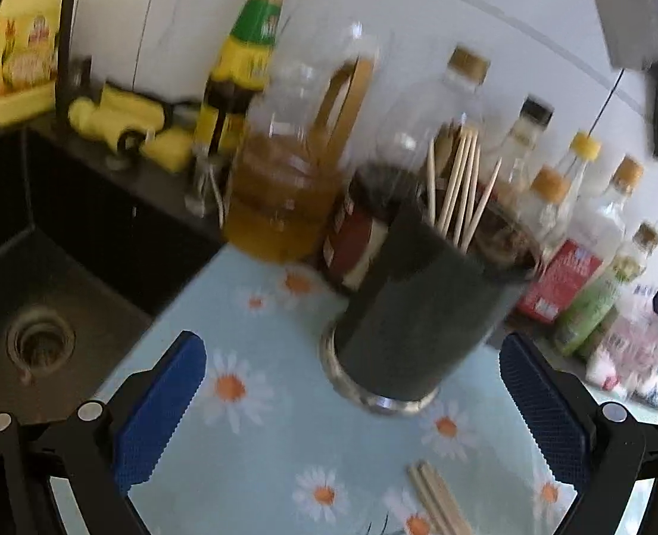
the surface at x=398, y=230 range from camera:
9 in
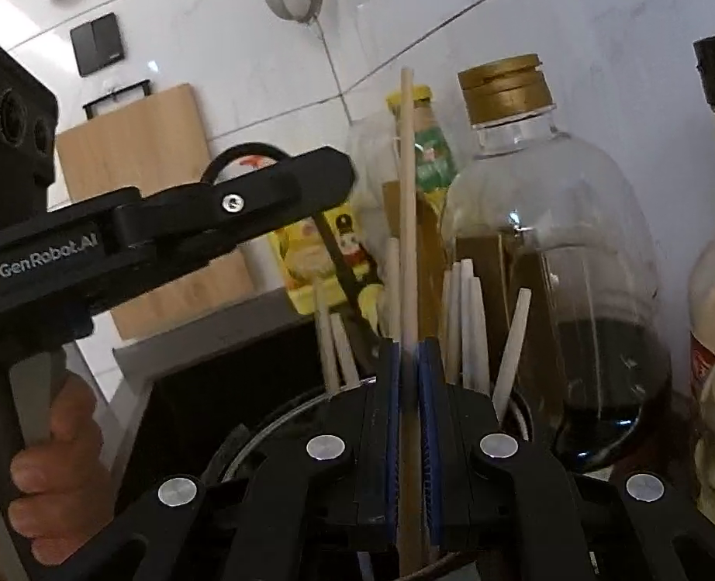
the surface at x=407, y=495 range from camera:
5 in
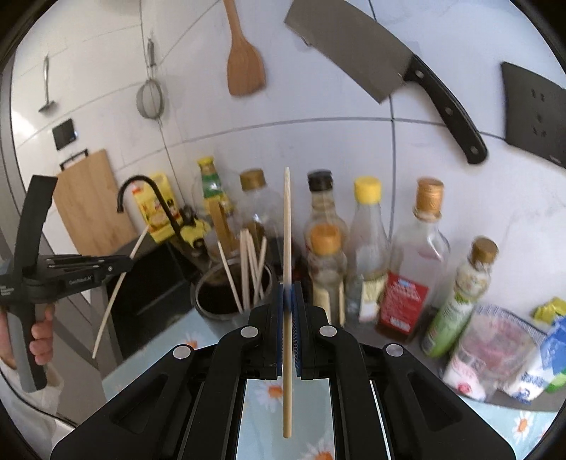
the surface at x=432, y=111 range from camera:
6 in
